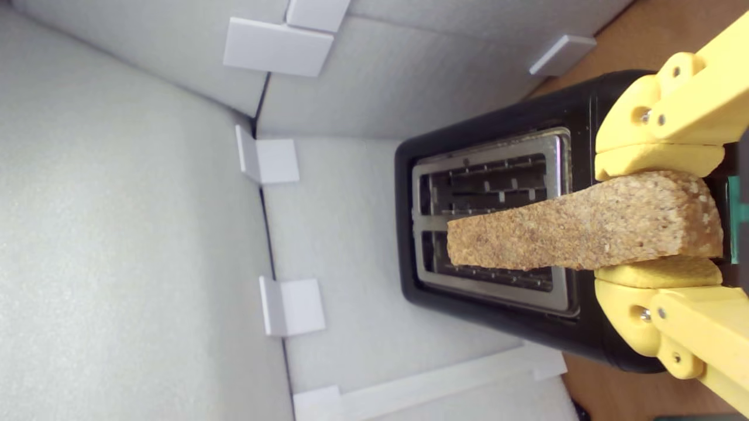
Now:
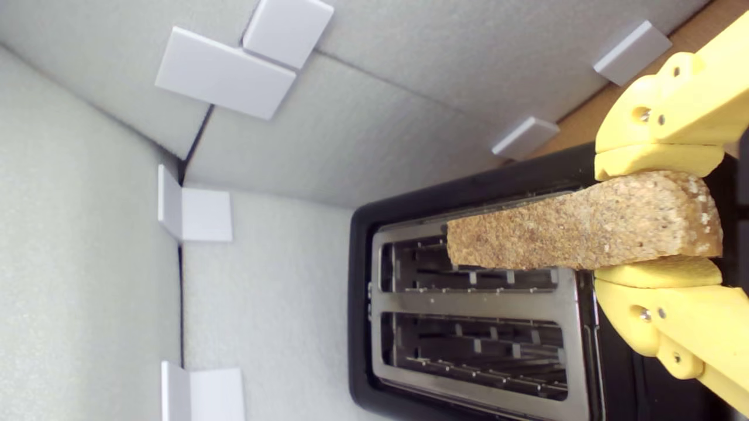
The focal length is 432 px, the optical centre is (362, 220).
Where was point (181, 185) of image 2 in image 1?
[255, 138]
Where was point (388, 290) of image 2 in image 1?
[427, 213]
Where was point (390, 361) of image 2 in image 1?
[431, 268]
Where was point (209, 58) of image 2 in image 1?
[261, 37]
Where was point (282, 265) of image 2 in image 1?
[342, 196]
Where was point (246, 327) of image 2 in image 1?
[319, 248]
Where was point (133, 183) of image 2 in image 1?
[219, 144]
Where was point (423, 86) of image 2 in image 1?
[450, 26]
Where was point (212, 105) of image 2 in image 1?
[269, 72]
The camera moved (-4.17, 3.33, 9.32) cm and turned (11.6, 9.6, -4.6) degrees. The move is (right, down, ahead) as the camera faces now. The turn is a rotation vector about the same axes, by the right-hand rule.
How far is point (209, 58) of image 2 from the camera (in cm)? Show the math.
Match in image 1: (261, 37)
Lens distortion: small
With the camera's turn undone = (261, 37) rotated by (-11.6, -9.6, 4.6) degrees = (202, 117)
Parallax in y = 117 − 58 = 59 px
Pixels from centre = 117 − 220 = -103 px
Depth = (focal length × move down − pixels from centre × move ahead) ÷ parallax = (432 × 3.33 − (-103) × 9.32) ÷ 59 = (1438.56 − (-959.96)) ÷ 59 = 2398.52 ÷ 59 = 40.7 cm
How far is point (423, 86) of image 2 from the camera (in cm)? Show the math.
Match in image 1: (450, 26)
Lens distortion: small
With the camera's turn undone = (450, 26) rotated by (-11.6, -9.6, 4.6) degrees = (384, 131)
Parallax in y = 131 − 86 = 45 px
Pixels from centre = 131 − 220 = -89 px
Depth = (focal length × move down − pixels from centre × move ahead) ÷ parallax = (432 × 3.33 − (-89) × 9.32) ÷ 45 = (1438.56 − (-829.48)) ÷ 45 = 2268.04 ÷ 45 = 50.4 cm
